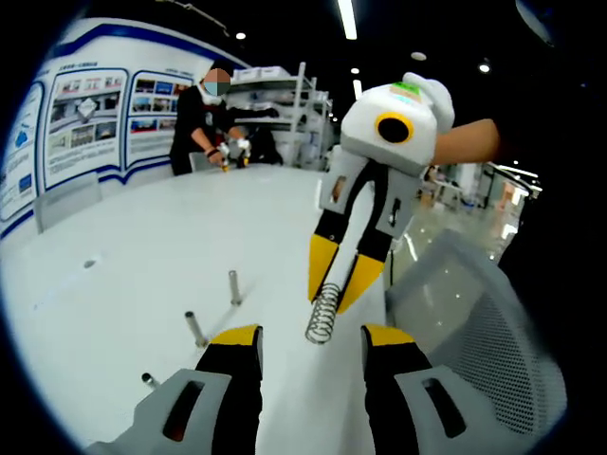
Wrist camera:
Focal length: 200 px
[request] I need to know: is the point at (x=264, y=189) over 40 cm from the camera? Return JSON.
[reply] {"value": true}
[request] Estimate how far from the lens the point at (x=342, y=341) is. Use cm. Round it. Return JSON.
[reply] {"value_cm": 24}
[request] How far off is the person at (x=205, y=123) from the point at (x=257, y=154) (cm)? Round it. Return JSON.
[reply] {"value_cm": 106}
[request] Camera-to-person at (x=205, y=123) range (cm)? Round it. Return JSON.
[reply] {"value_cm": 117}
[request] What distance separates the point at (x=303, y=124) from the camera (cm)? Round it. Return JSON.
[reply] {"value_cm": 251}
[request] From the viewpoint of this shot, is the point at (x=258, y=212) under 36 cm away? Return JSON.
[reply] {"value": false}
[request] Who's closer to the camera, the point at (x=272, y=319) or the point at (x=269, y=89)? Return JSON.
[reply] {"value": "point at (x=272, y=319)"}
